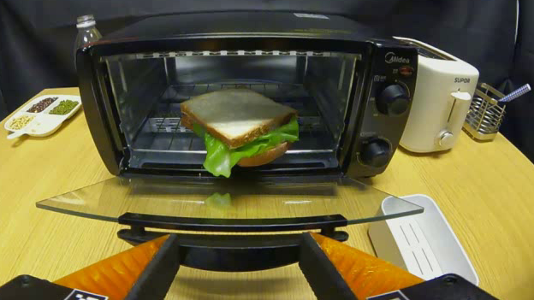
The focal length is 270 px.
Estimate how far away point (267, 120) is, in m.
0.27
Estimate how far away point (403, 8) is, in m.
0.55
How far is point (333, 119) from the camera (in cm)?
29.7
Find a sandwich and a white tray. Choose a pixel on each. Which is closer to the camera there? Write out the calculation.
Sandwich: at (246, 126), depth ≈ 25.7 cm
White tray: at (48, 122), depth ≈ 40.0 cm
Compare the depths: 25.7 < 40.0
Answer: sandwich
